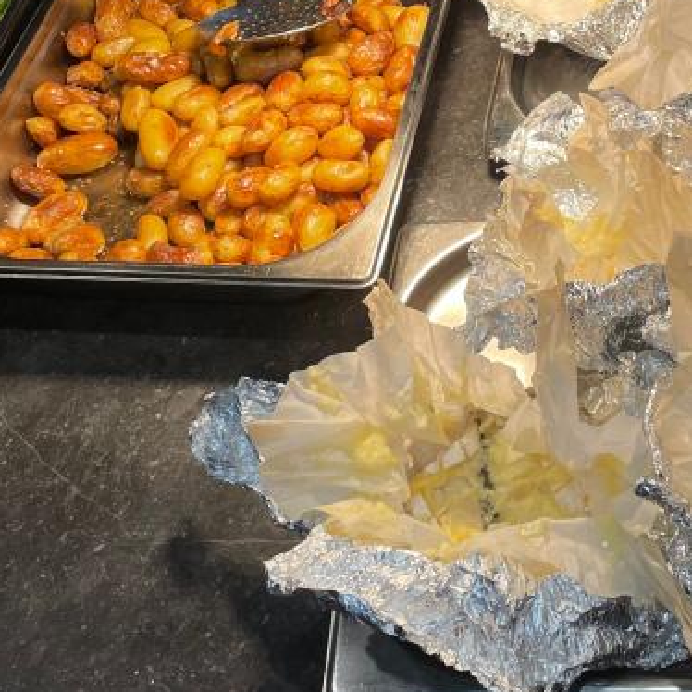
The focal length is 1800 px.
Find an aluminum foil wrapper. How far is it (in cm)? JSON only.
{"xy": [443, 594], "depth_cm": 87.8}
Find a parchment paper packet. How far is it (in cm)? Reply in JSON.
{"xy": [459, 506], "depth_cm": 95.4}
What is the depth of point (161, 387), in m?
1.124
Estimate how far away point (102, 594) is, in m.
1.028
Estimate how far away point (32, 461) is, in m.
1.096
